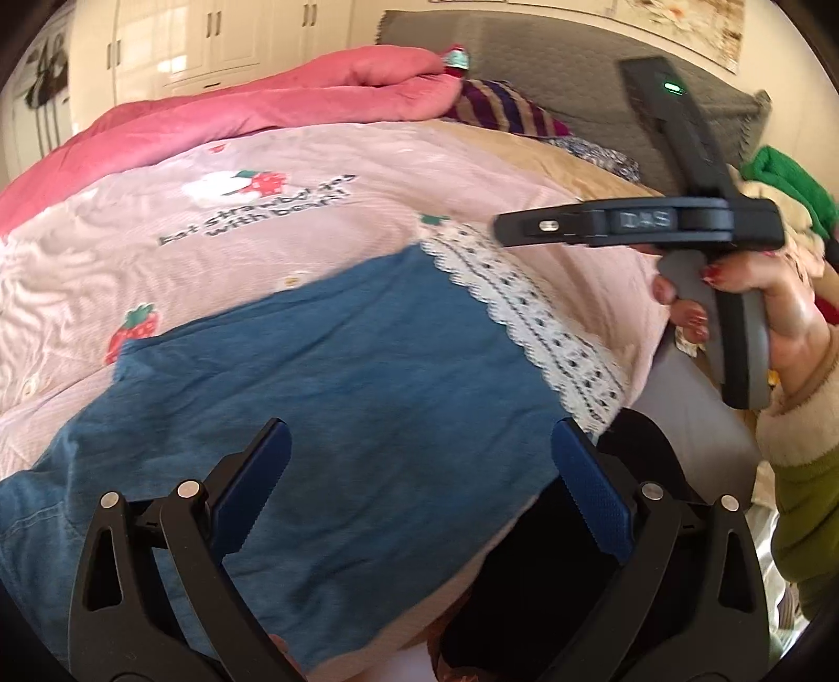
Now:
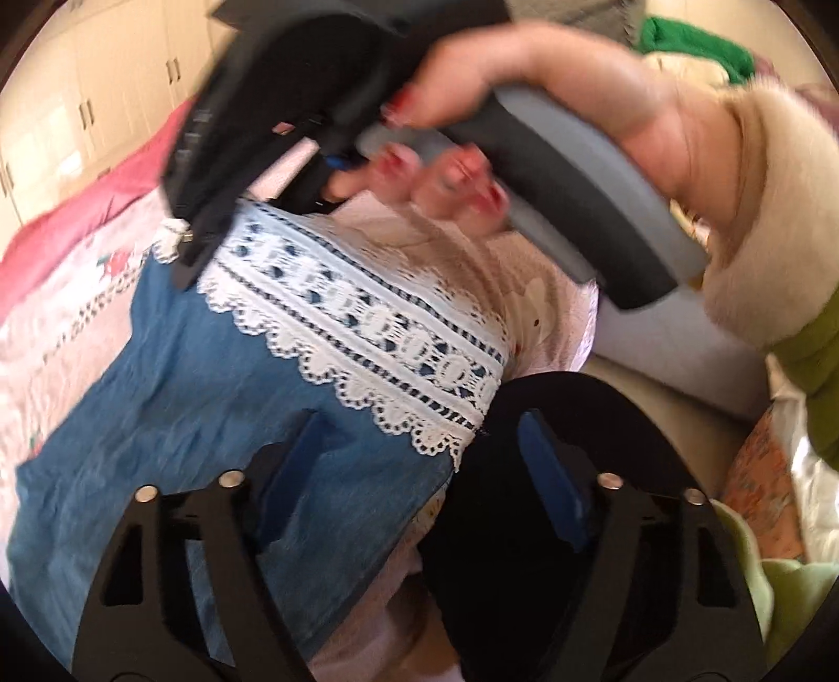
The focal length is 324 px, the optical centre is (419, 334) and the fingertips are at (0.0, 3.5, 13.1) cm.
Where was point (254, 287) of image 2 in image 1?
[507, 300]
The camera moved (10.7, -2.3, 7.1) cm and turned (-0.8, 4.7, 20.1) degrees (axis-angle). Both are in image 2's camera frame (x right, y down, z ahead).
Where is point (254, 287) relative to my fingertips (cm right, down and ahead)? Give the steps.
In image 1: (507, 300)
Lens distortion: too large to triangulate
Depth by eye ≈ 14.2 cm
Right of the camera ≈ -8.1 cm
Down from the camera ≈ -2.3 cm
Offset = (right, down, depth) − fingertips = (-8.1, -2.3, 14.2) − (0.0, 3.5, 13.1) = (-8.1, -5.8, 1.1) cm
Between the fingers? no
